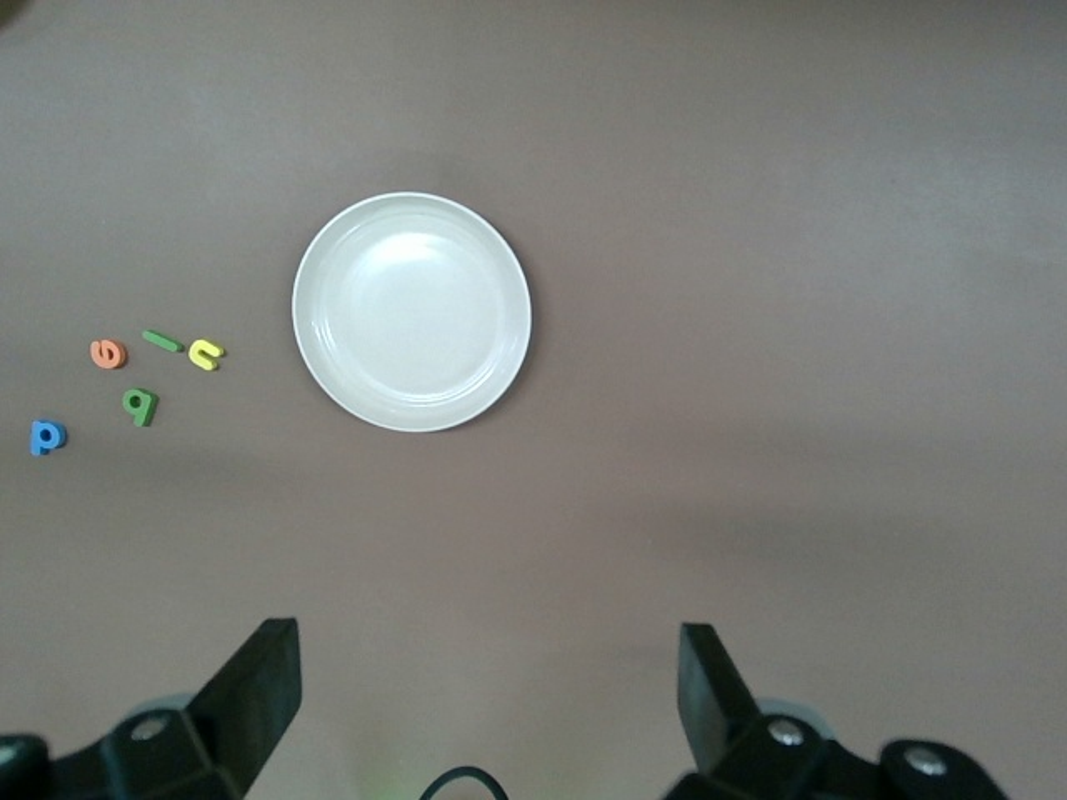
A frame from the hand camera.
What is the distance between the camera and the beige plate (millimetres)? No need to be exact. Answer in a sentence. Answer: Its depth is about 555 mm.
the beige plate broader than 470 mm Answer: No.
